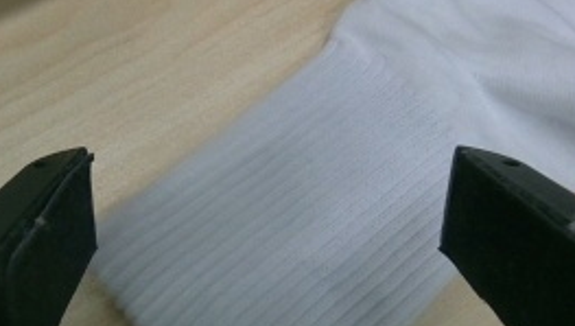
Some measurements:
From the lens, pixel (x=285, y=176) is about 13 centimeters away.
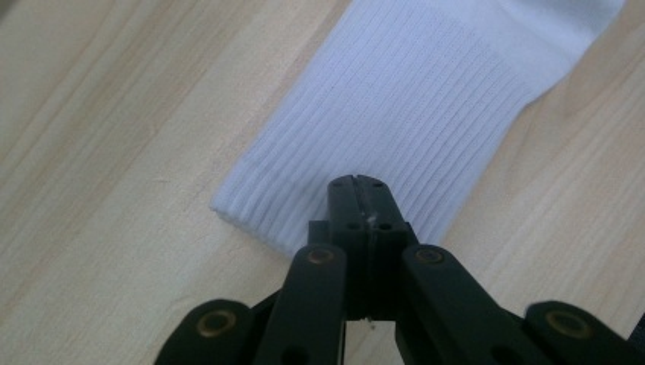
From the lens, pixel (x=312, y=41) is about 12 centimeters away.
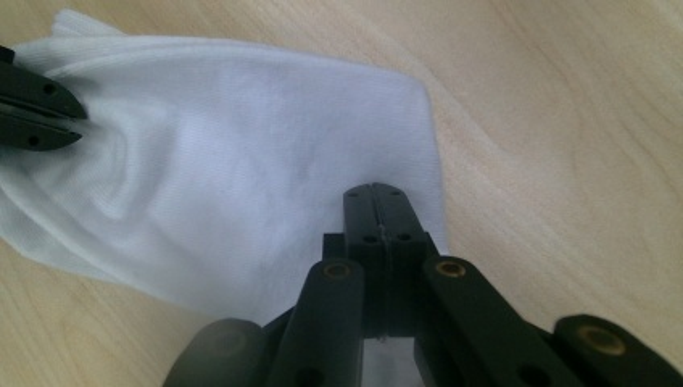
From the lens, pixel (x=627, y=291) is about 11 centimeters away.
